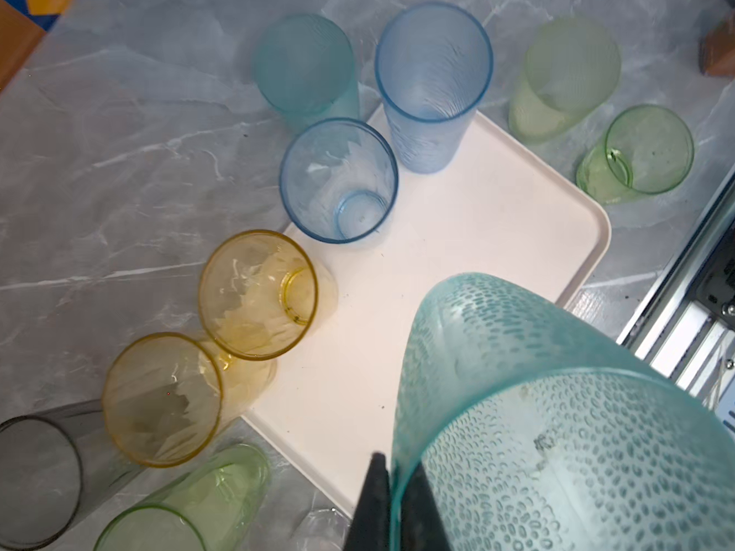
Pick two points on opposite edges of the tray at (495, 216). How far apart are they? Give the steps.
Real size: about 39.3 cm
Edges: (258, 432), (537, 157)
Apparent size = sqrt((537 - 258)^2 + (432 - 157)^2) = 392 px
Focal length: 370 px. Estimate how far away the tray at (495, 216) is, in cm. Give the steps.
Distance = focal length * real size / apparent size = 370 * 39.3 / 392 = 37.1 cm
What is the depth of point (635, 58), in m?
0.400
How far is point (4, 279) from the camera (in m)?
0.412
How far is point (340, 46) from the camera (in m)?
0.299
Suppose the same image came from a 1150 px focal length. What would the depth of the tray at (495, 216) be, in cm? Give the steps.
Distance = focal length * real size / apparent size = 1150 * 39.3 / 392 = 115.3 cm
